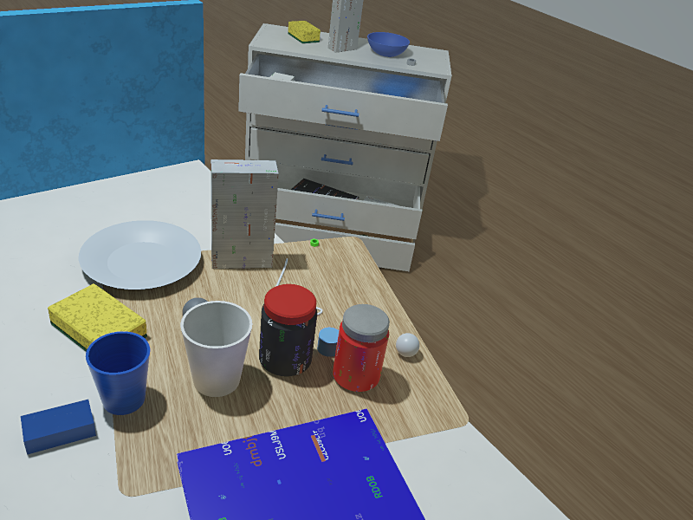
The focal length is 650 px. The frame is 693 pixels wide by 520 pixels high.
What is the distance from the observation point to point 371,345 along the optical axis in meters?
0.760

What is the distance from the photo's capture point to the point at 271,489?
2.191 feet

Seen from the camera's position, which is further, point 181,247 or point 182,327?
point 181,247

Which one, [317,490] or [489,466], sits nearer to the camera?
[317,490]

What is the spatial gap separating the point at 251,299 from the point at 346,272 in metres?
0.161

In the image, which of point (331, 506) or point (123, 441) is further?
point (123, 441)

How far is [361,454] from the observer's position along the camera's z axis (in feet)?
2.349

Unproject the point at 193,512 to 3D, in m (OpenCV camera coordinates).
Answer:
(-0.150, 0.248, 0.636)

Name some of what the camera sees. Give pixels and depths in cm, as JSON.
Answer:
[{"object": "sponge", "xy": [93, 316], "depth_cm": 81.8}, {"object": "plate", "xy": [139, 255], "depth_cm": 97.3}, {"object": "cup", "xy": [119, 358], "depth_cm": 75.1}, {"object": "cylinder", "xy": [327, 341], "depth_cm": 84.0}]

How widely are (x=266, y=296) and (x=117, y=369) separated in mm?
192

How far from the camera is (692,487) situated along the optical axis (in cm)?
164.7

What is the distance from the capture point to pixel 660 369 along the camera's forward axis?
1.996 metres

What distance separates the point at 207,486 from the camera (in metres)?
0.661

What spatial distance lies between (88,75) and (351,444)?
0.717 metres

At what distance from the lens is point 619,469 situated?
1666 mm

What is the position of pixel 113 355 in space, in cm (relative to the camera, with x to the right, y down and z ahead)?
(-26.9, 11.0, 74.5)

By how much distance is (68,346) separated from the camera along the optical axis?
814 mm

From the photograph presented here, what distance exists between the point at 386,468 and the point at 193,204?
0.604 meters
